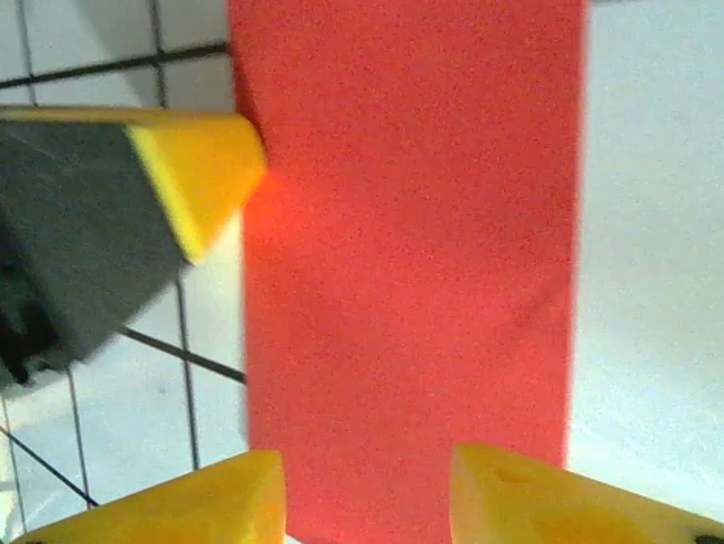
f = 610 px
quick q: the surface at (x=290, y=123) under 20cm from the cam?
Yes.
Check whether the distance from the camera to the surface at (x=272, y=242) exceeds 11cm.
Yes.
camera distance: the surface at (x=669, y=306) less than the surface at (x=356, y=436)?
Yes.
